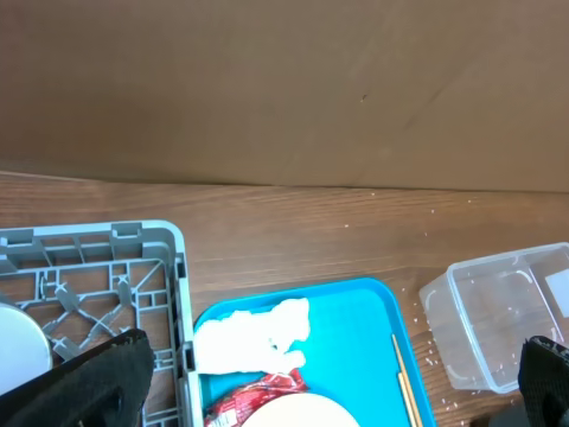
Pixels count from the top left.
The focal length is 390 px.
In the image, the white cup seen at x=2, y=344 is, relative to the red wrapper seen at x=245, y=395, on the left.
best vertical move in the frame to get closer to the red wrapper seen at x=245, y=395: down
